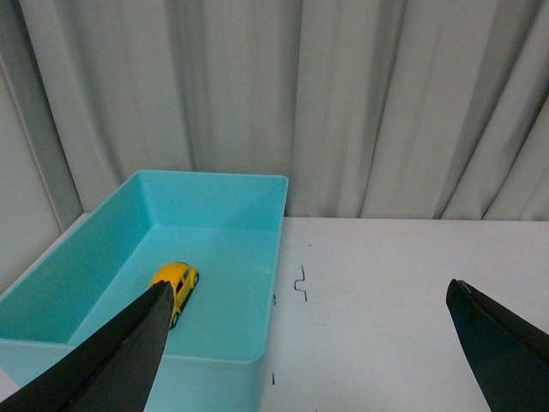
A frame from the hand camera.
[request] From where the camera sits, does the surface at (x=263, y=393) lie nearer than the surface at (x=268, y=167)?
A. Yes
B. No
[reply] A. Yes
